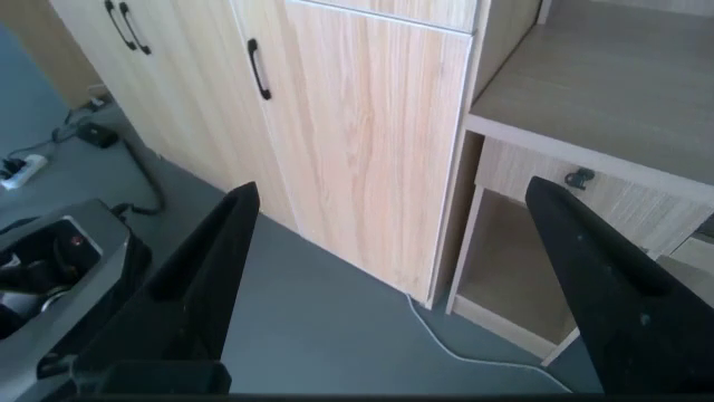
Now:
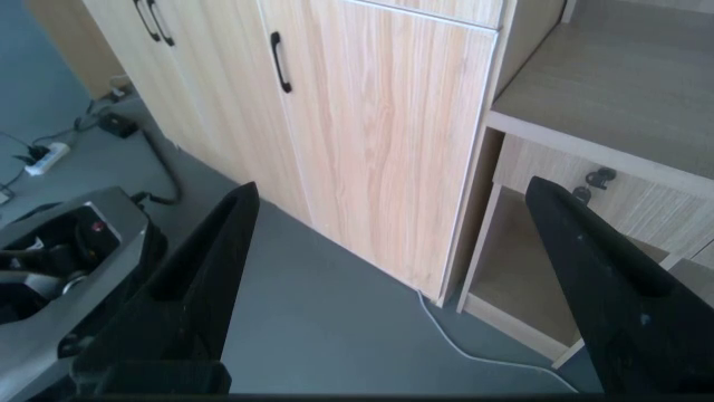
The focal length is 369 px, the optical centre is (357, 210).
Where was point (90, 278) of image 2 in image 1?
[71, 294]
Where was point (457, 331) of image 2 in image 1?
[447, 332]
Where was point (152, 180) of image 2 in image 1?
[133, 191]
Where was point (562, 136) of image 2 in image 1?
[540, 138]
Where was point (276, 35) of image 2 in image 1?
[253, 42]
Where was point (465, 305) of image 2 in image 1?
[454, 306]
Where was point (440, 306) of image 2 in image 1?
[429, 308]
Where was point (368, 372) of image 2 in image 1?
[359, 378]
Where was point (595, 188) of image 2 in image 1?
[574, 188]
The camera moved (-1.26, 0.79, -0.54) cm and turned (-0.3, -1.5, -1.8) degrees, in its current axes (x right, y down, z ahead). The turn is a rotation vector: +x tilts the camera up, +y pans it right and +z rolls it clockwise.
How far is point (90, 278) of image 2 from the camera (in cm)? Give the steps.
Same point in image 1: (71, 294)
Lens distortion: small
Corrected for the turn = (71, 294) rotated by (0.3, 1.5, 1.8) degrees = (84, 282)
Disparity in x = 84 − 90 = -6 px, too small to triangulate
Depth by eye ≈ 89.7 cm
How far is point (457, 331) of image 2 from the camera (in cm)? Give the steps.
Same point in image 1: (447, 332)
Lens distortion: small
Corrected for the turn = (447, 332) rotated by (0.3, 1.5, 1.8) degrees = (453, 334)
Disparity in x = 453 − 457 = -4 px, too small to triangulate
Depth by eye ≈ 100.0 cm
